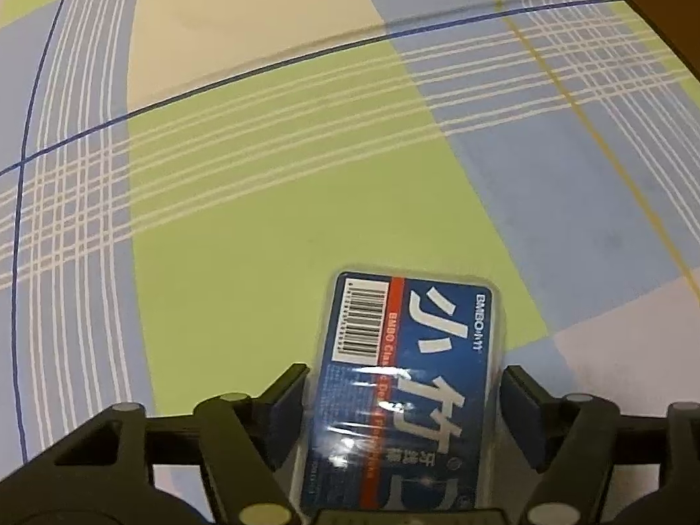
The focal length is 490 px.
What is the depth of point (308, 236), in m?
0.19
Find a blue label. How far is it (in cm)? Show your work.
Position in the image: (403, 392)
Opposite edges: (317, 390), (487, 410)
Span in pixels = √((487 − 317)² + (410 − 390)²) = 171 px
True span ≈ 4.7 cm
Distance = focal length × true span / span in pixels = 490 × 4.7 / 171 = 13.5 cm
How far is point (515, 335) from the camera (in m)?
0.17
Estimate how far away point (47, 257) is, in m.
0.18
